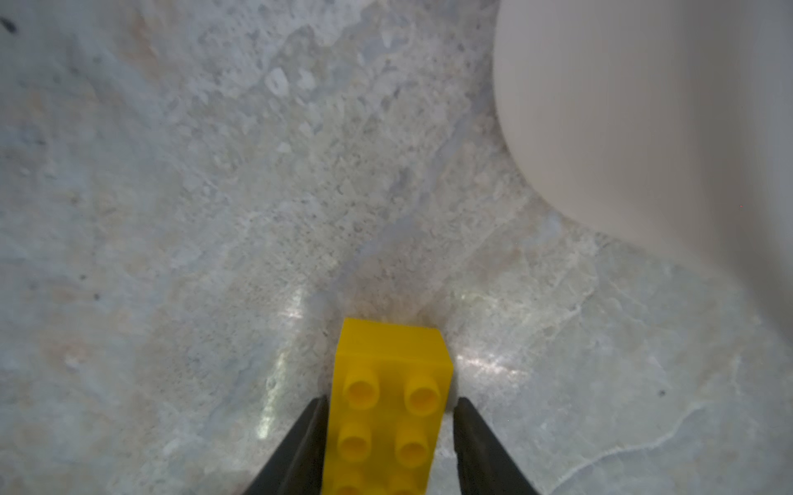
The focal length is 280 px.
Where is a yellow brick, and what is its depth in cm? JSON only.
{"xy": [392, 370], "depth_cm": 7.2}
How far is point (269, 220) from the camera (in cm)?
8.2
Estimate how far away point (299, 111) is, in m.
0.07
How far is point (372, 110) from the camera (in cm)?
7.6
